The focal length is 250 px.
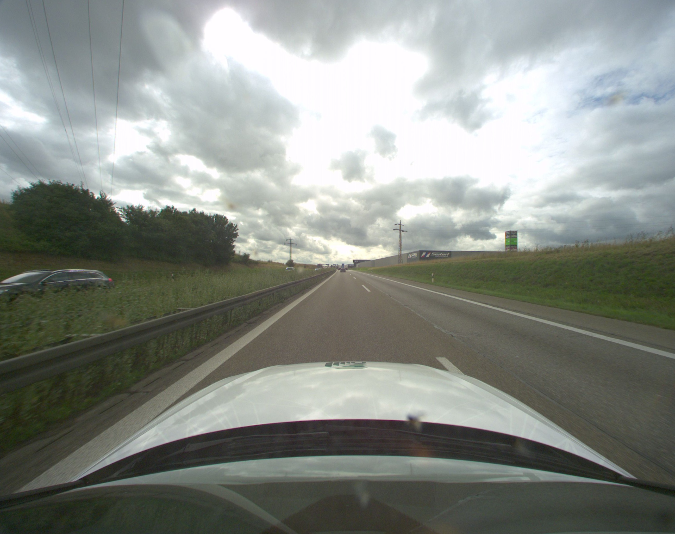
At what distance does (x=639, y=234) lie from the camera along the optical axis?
39.6ft

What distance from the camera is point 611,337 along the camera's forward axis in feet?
17.3

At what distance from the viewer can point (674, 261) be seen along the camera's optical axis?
30.8ft

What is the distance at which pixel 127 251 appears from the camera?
26.7m

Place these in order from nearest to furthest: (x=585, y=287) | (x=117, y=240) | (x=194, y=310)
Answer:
(x=194, y=310), (x=585, y=287), (x=117, y=240)

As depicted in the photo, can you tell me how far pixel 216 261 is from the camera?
4192 cm

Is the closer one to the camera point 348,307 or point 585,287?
point 348,307

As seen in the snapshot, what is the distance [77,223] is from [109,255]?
143 inches

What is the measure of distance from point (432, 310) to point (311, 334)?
4.68m

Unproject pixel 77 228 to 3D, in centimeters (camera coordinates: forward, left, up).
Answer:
(2089, 2188, 305)

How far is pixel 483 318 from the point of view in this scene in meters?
7.31

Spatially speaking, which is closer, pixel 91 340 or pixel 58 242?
pixel 91 340

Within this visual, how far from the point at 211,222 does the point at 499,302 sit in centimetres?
4201

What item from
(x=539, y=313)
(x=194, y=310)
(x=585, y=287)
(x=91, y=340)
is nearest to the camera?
(x=91, y=340)

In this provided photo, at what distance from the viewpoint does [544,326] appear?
6.29 m

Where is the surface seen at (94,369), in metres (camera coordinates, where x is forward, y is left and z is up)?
(3.07, 3.02, -1.25)

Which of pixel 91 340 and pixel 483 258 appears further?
pixel 483 258

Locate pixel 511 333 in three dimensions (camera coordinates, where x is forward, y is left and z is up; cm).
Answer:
(572, -384, -151)

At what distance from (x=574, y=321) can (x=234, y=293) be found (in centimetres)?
954

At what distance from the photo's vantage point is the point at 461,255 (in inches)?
1252

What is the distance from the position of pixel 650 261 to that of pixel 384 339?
1259 centimetres

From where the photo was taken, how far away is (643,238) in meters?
11.9

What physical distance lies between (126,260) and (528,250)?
122ft
